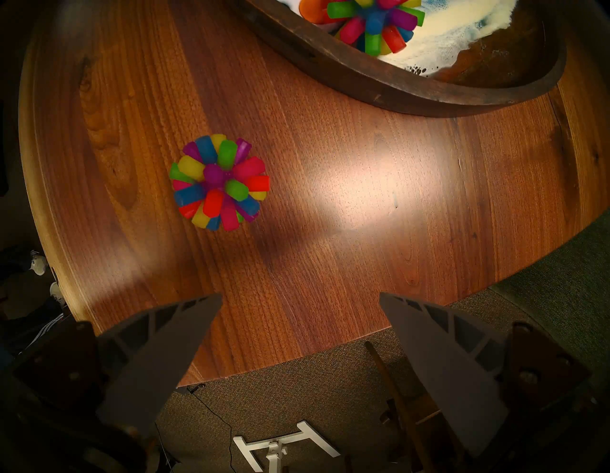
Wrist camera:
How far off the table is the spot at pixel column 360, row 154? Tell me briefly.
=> Its height is 0 mm.
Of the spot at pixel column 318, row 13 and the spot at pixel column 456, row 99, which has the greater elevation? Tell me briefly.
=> It's the spot at pixel column 456, row 99.
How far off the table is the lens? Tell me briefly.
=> The camera is at 219 mm.
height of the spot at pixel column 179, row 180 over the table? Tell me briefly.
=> Its height is 53 mm.
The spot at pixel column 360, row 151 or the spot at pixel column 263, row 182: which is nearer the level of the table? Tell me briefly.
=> The spot at pixel column 360, row 151 is lower.
